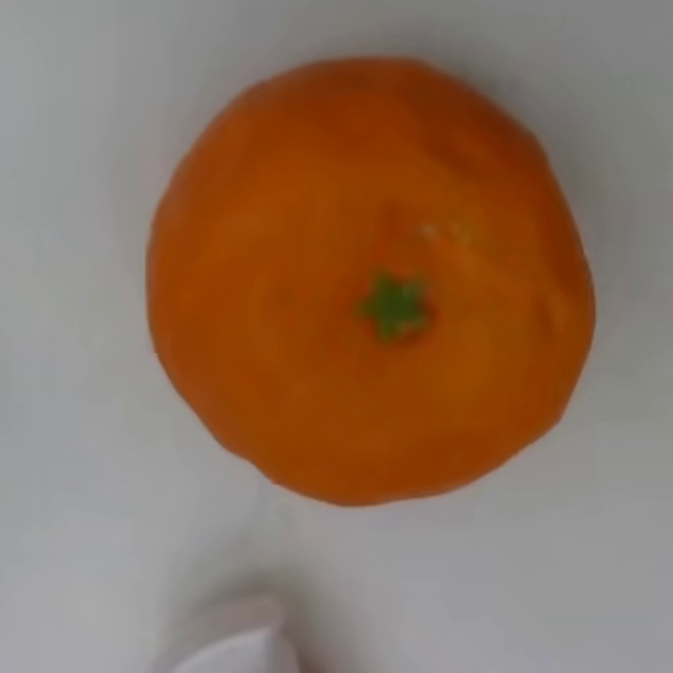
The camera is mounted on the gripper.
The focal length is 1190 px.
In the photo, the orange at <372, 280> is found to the right of the gripper.
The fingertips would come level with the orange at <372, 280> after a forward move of 7 cm.
